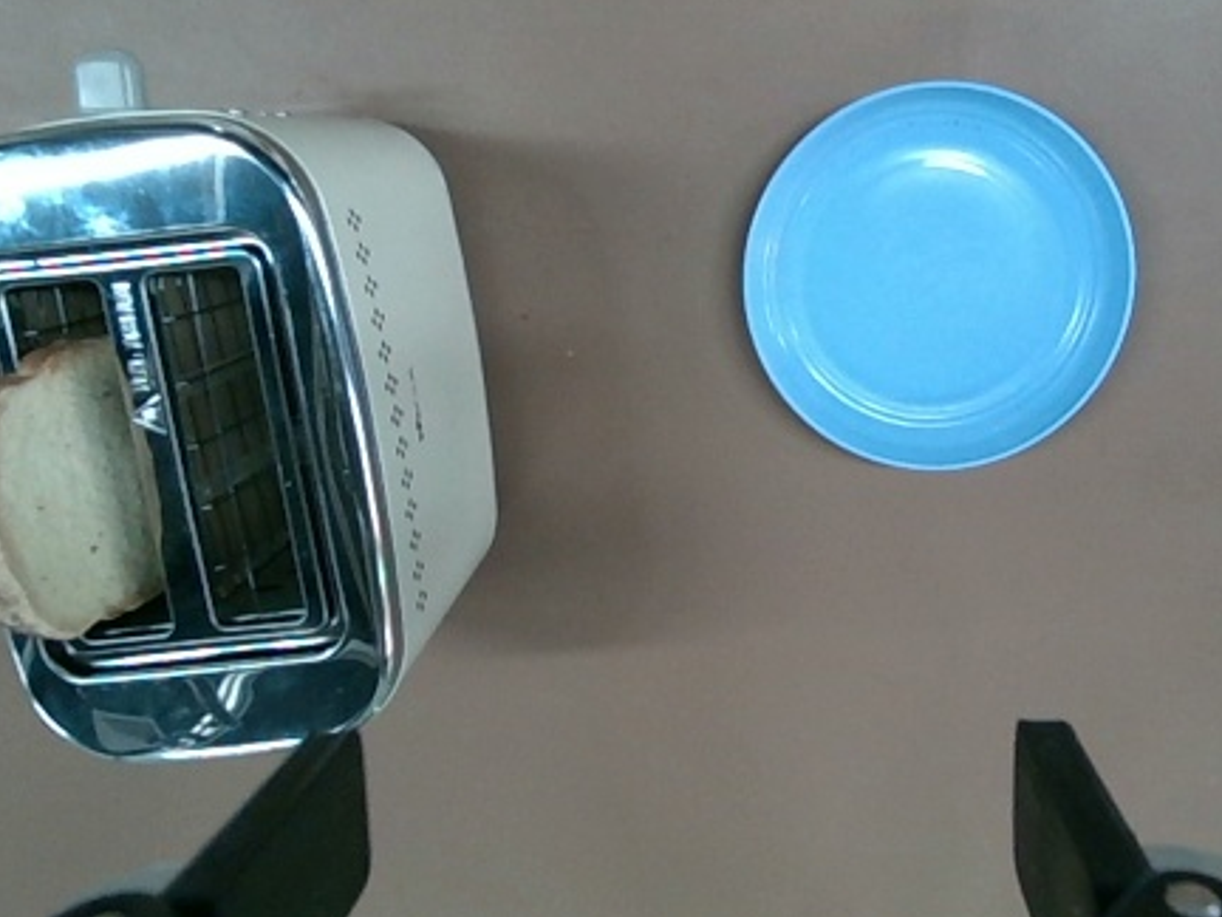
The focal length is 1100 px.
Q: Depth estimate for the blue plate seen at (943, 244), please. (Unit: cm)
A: Maybe 56.4 centimetres.
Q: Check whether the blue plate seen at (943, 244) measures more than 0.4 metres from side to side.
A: no
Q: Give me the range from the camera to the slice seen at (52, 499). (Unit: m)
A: Roughly 0.384 metres.
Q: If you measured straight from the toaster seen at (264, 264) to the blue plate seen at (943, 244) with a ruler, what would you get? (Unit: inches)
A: Close to 12.7 inches.
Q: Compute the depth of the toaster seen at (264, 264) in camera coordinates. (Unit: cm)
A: About 39.2 centimetres from the camera.
